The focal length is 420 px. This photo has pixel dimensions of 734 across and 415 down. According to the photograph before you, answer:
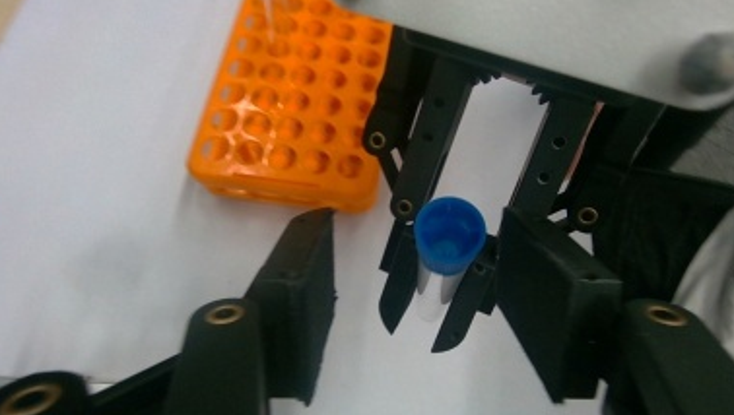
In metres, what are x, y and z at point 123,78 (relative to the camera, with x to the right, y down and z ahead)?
(-0.206, -0.109, 0.362)

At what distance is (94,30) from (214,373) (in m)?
0.433

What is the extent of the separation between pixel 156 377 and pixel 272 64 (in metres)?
0.278

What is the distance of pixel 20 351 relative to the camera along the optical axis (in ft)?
0.906

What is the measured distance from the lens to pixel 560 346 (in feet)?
0.239

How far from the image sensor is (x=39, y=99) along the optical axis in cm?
35.3

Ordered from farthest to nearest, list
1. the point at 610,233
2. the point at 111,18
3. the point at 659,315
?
1. the point at 610,233
2. the point at 111,18
3. the point at 659,315

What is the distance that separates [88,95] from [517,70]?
367 mm

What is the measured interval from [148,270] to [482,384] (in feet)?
0.786

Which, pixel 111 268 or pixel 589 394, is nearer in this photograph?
pixel 589 394

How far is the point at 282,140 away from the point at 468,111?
0.160 meters

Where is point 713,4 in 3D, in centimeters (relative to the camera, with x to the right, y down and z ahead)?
(7.2, -4.2, 8.6)

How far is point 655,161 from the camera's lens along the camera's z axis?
543 millimetres

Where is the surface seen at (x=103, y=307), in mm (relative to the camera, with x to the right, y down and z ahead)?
(-178, 68, 287)

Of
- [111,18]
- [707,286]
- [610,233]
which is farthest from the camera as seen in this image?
[610,233]

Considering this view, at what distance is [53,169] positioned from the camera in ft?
1.077

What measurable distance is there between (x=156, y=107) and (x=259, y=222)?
138 millimetres

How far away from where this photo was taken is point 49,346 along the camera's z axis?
0.910 ft

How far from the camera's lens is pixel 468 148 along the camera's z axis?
1.104 feet

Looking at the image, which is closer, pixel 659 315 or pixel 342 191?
pixel 659 315

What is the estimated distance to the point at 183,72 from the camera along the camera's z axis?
0.365m

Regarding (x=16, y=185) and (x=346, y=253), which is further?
(x=16, y=185)

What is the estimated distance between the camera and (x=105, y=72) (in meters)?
0.365
